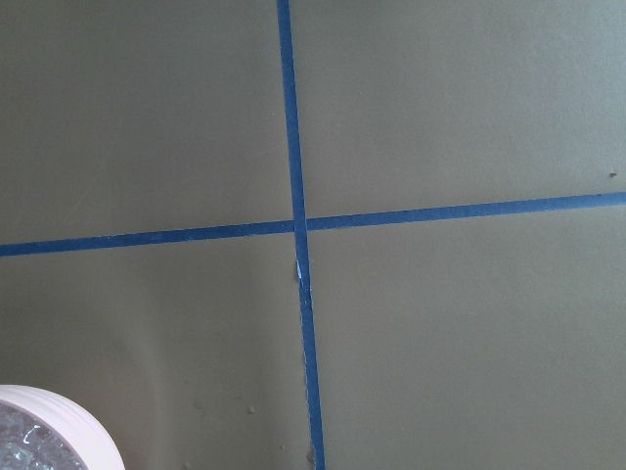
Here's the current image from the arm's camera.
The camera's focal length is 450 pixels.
The range from the camera to pixel column 480, row 25 is 37.8 cm.
From where the picture was taken, pixel column 609, row 129 is about 37.5 cm away.
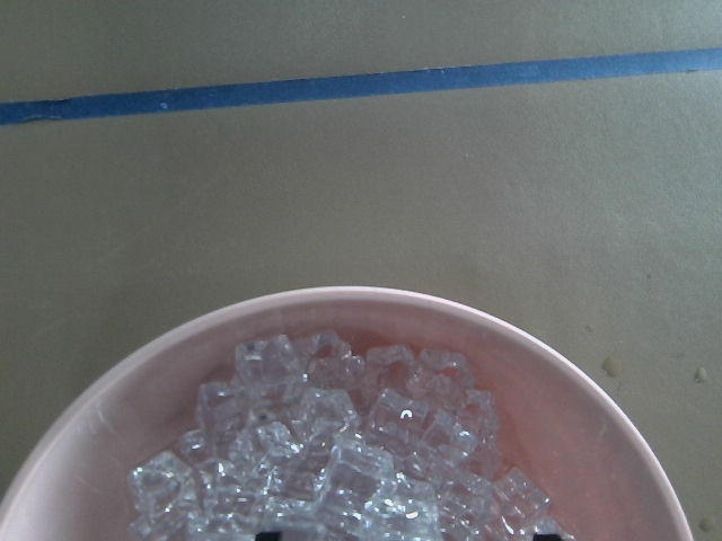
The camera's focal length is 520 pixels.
The range from the camera to pixel column 432, row 258 is 24.5 cm.
From where the picture was taken, pixel column 569, row 157 is about 24.9 cm away.
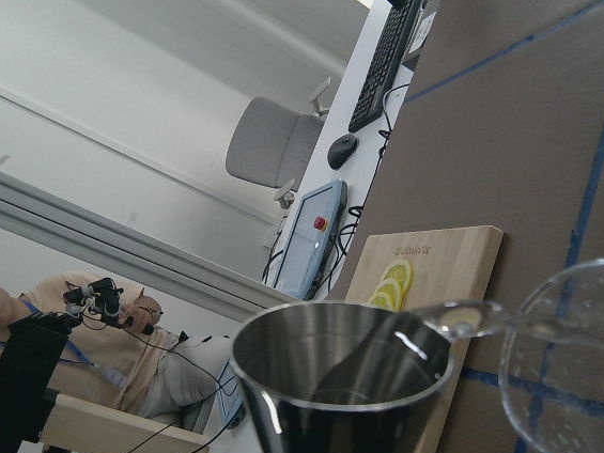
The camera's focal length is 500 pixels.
The range from the camera to pixel column 483, row 20 is 70.7 cm.
From where the picture was taken, pixel column 187, row 99 is about 271.8 cm away.
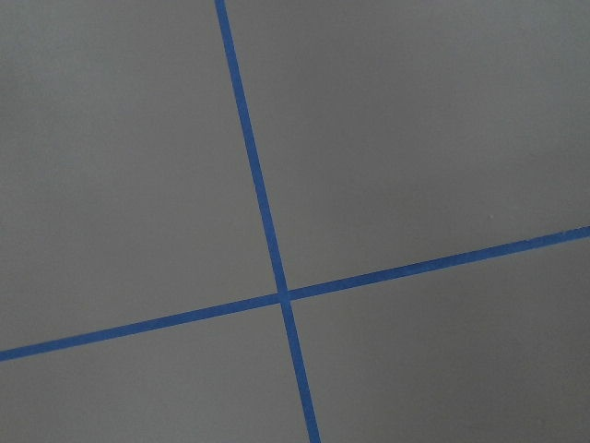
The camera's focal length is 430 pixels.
The range from the camera to pixel column 300, row 141 is 41.8 cm.
From where the picture was taken, pixel column 359, row 285 is about 40.8 cm away.
